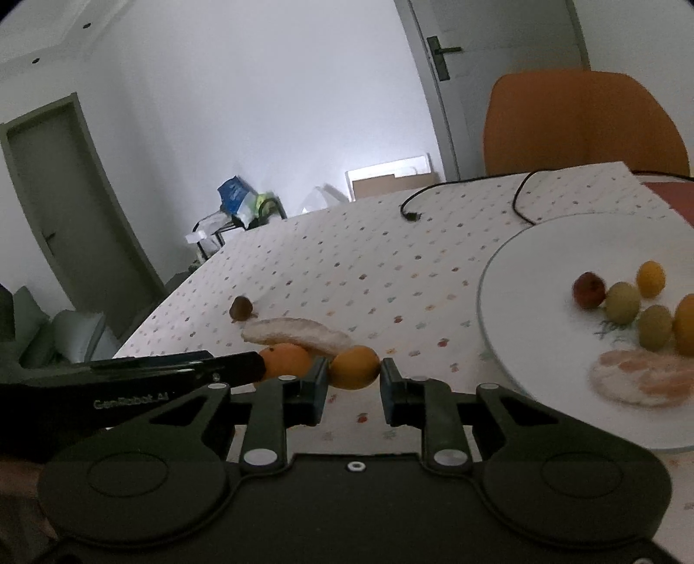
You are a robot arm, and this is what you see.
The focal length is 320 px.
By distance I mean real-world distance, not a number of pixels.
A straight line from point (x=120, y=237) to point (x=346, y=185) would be 6.1 ft long.
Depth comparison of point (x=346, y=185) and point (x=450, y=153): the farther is point (x=346, y=185).
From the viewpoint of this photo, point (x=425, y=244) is 1.1 ft away.
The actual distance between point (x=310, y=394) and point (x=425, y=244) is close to 0.8 ft.
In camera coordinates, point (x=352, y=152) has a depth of 5.3 ft.
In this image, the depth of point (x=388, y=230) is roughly 1.2 ft.
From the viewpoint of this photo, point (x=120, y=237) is 6.8 ft away.
